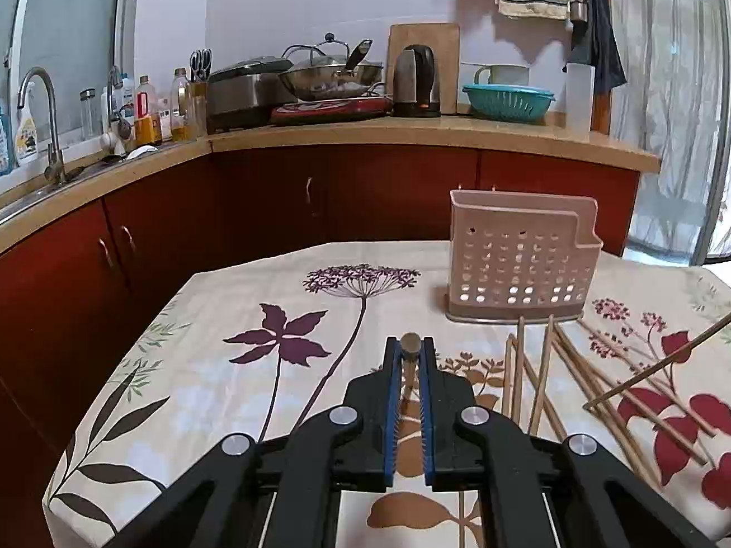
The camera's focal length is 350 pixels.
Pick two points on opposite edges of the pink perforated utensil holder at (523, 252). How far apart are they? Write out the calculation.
Physical size ≈ 14.9 cm
Opposite edges: (523, 315), (527, 193)
Size in pixels = sqrt((527 - 523)^2 + (315 - 193)^2) = 122 px
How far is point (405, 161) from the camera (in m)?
0.738
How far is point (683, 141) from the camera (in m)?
1.126
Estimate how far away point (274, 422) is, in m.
0.273
